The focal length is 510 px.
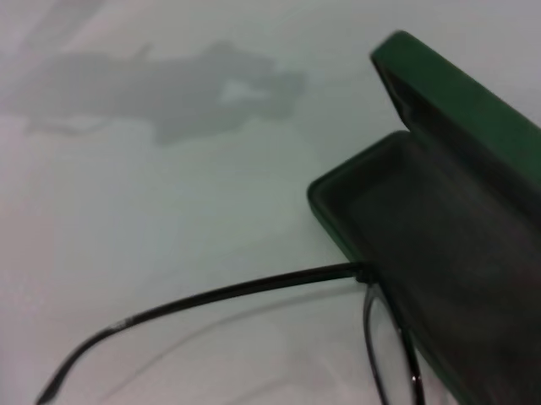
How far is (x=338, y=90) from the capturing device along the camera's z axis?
285 mm

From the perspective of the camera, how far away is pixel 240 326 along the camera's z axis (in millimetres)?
237

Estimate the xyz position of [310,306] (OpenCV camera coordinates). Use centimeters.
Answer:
(1.6, 4.8, 23.7)

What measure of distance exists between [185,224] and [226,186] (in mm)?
29

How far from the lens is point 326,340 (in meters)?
0.229

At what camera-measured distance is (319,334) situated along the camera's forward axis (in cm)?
23.1

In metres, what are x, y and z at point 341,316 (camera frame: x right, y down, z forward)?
(0.029, 0.051, 0.232)

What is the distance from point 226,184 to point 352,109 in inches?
3.14

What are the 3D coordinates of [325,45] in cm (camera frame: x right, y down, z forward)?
(2.9, -9.3, 30.3)

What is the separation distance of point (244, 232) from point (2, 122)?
0.189 metres

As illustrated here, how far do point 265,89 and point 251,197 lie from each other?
72 mm

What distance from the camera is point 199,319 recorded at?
0.242 m

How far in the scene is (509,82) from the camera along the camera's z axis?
0.269 meters

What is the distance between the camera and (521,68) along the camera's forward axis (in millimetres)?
271

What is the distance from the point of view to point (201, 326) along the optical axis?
0.240 meters

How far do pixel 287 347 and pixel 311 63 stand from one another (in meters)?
0.162

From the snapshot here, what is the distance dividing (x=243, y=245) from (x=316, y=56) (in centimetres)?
12.4

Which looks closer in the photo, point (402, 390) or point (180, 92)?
point (402, 390)

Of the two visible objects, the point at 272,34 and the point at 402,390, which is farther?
the point at 272,34

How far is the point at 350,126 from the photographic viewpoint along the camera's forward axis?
27.2cm
